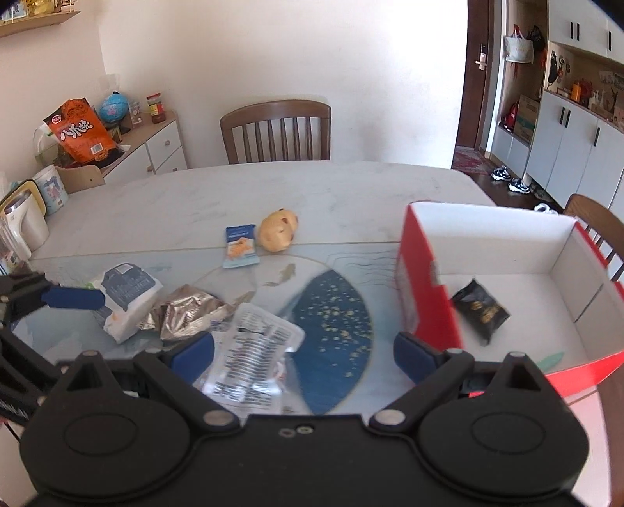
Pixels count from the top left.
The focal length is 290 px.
- point (107,387) depth: 58 millimeters
- camera range gap point (533,162) over point (190,206): 1218 millimeters
- direct distance point (144,429)–point (190,206): 527 millimeters
- measured depth of point (144,429): 47 millimeters
